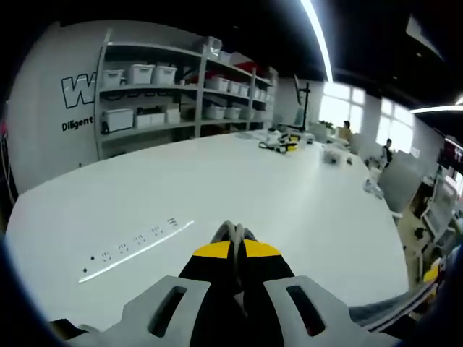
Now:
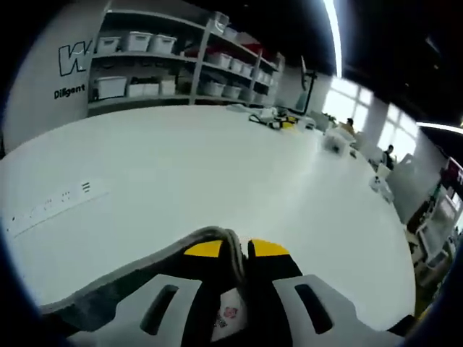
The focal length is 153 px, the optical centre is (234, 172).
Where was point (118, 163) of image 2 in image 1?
[186, 200]
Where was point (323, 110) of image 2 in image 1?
[320, 118]
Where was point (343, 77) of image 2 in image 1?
[334, 81]
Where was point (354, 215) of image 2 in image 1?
[346, 212]
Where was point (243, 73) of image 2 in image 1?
[241, 94]
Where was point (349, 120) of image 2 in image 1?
[346, 123]
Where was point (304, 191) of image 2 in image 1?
[311, 201]
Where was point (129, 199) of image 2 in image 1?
[212, 222]
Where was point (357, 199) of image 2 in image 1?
[350, 201]
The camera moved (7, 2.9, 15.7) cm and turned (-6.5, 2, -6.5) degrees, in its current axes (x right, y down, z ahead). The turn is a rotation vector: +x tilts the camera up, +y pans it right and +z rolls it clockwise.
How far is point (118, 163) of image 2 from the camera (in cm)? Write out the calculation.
In image 1: (186, 200)
Lens distortion: too large to triangulate
Depth by eye ~ 22.0 cm
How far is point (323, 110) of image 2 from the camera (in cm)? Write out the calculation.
In image 1: (320, 118)
Lens distortion: too large to triangulate
Depth by eye ~ 432.1 cm
